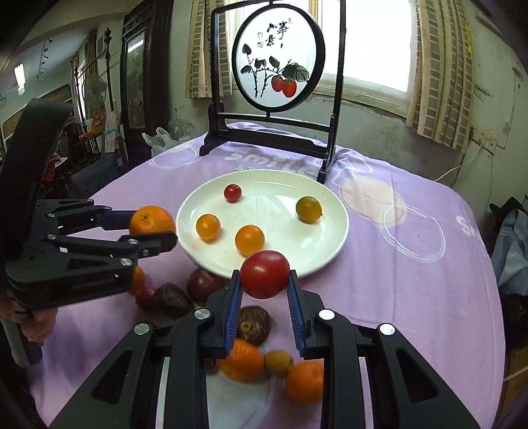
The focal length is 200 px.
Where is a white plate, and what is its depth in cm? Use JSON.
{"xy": [270, 192], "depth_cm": 37.6}
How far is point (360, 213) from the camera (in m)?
0.342
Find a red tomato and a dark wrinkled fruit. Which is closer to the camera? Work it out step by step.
Red tomato: at (264, 273), depth ≈ 10.6 cm
Dark wrinkled fruit: at (253, 329), depth ≈ 17.8 cm
Depths: 10.6 < 17.8
Answer: red tomato
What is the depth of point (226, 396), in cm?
13.9
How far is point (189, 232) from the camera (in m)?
0.283
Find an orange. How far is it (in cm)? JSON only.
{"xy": [244, 364], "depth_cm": 14.0}
